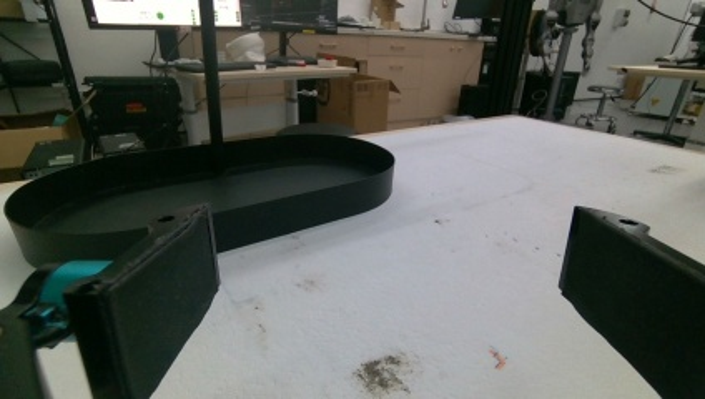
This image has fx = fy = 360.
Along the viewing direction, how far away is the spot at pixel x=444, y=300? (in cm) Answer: 20.6 cm
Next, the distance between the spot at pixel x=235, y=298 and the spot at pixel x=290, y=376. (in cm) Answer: 6.3 cm
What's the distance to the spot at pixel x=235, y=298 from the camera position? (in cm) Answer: 20.2 cm
